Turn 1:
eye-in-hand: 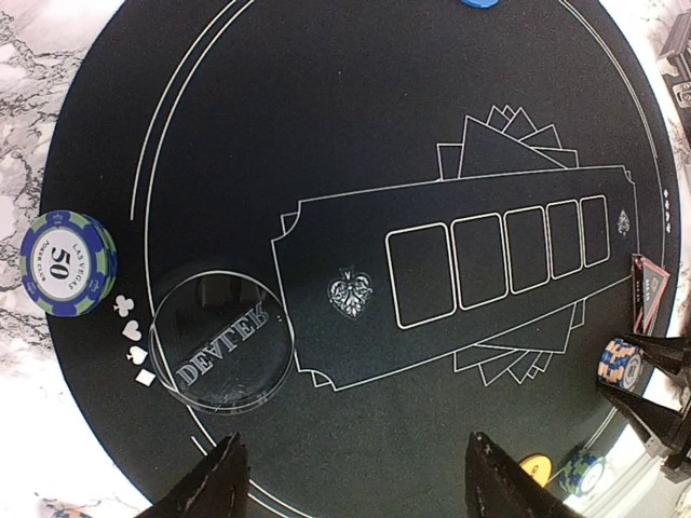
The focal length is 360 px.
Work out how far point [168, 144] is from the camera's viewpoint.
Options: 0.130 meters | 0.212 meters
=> 0.130 meters
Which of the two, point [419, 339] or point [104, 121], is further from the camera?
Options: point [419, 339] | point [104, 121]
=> point [419, 339]
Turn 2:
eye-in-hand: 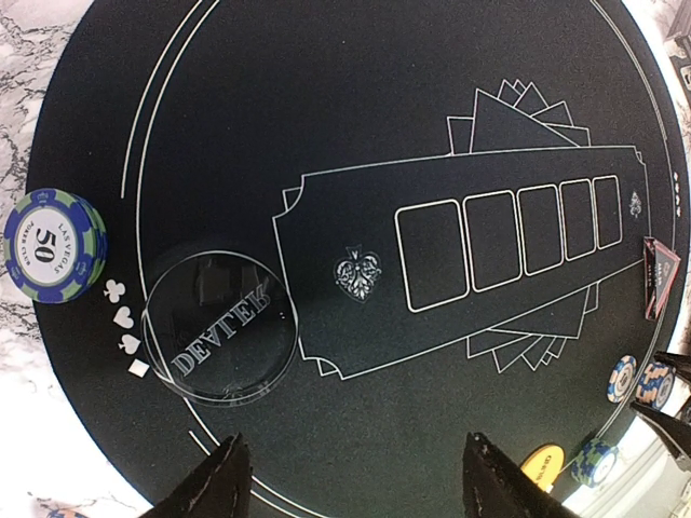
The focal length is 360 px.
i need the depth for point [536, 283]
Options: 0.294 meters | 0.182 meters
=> 0.182 meters
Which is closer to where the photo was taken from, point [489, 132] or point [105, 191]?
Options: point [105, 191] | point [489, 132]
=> point [105, 191]
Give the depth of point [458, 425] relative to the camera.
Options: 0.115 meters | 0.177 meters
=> 0.177 meters
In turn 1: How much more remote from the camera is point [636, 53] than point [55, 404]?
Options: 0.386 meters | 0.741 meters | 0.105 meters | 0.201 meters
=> 0.105 meters
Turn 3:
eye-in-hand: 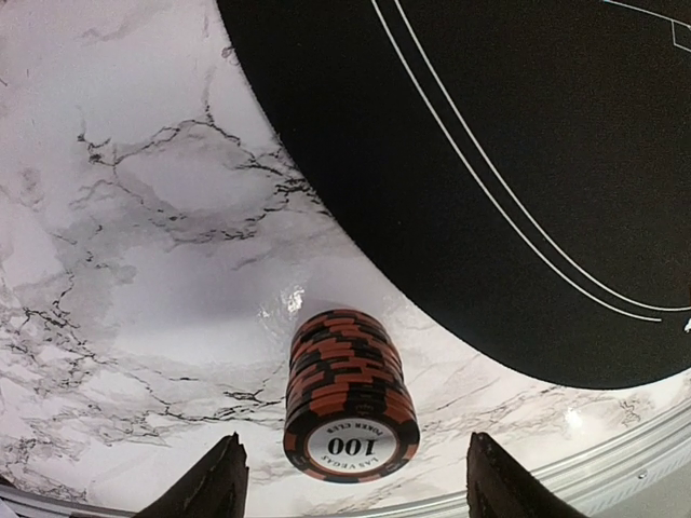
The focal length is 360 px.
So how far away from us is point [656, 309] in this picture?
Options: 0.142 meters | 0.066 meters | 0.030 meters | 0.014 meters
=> 0.142 meters
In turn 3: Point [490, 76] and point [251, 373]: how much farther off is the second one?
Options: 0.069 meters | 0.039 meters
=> 0.039 meters
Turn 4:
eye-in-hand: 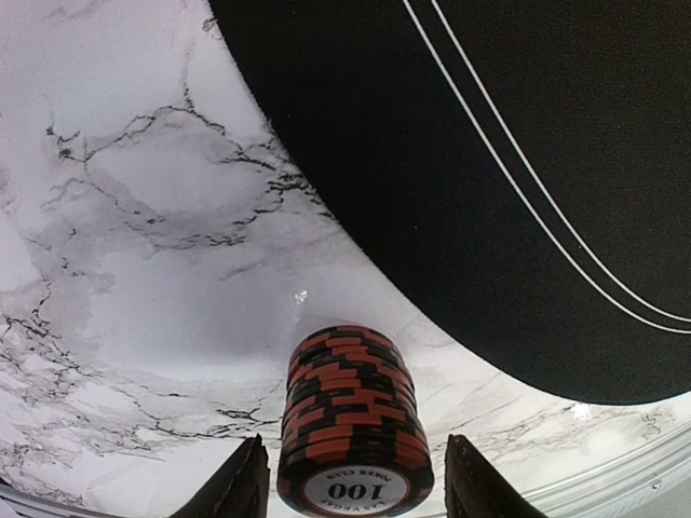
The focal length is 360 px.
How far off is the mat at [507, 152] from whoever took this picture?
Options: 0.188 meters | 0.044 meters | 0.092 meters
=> 0.092 meters
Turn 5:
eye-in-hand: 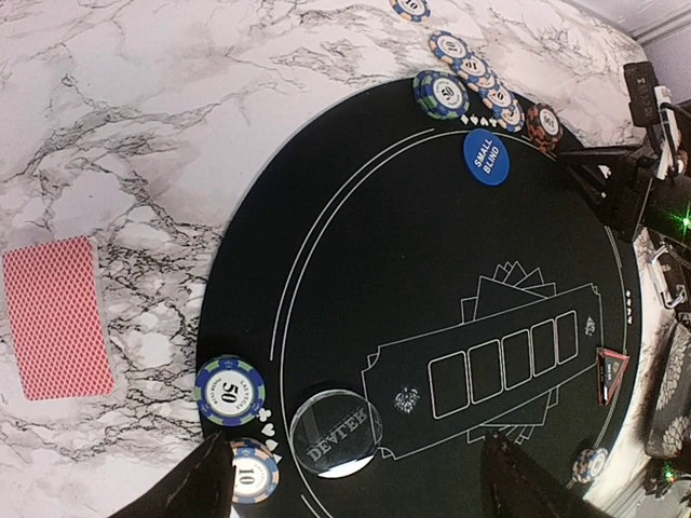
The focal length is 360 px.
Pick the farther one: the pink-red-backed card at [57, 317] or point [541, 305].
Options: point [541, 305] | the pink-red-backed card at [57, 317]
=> point [541, 305]
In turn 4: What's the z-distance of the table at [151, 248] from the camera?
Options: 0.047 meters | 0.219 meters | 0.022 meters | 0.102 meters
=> 0.102 meters
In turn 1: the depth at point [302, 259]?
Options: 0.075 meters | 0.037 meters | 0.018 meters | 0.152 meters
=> 0.152 meters
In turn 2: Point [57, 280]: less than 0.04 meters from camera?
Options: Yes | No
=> No
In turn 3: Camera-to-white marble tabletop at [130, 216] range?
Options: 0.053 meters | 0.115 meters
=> 0.115 meters
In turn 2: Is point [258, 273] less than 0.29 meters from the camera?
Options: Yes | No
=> Yes
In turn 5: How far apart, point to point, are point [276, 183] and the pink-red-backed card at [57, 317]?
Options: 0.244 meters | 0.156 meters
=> 0.156 meters
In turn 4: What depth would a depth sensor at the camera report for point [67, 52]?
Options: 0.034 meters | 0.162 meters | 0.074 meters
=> 0.074 meters
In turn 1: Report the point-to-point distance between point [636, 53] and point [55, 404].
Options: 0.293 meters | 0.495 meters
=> 0.495 meters
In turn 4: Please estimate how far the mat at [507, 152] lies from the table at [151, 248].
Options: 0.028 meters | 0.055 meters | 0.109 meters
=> 0.109 meters
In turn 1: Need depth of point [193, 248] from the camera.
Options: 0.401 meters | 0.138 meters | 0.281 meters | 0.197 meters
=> 0.138 meters
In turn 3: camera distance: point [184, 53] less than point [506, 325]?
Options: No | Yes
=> Yes
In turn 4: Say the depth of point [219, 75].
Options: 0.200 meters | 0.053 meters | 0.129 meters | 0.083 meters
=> 0.083 meters
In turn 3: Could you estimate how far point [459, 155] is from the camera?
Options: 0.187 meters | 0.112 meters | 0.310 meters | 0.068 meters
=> 0.112 meters
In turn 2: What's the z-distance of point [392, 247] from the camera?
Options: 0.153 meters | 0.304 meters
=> 0.153 meters
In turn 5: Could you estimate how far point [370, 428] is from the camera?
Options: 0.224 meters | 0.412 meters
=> 0.224 meters
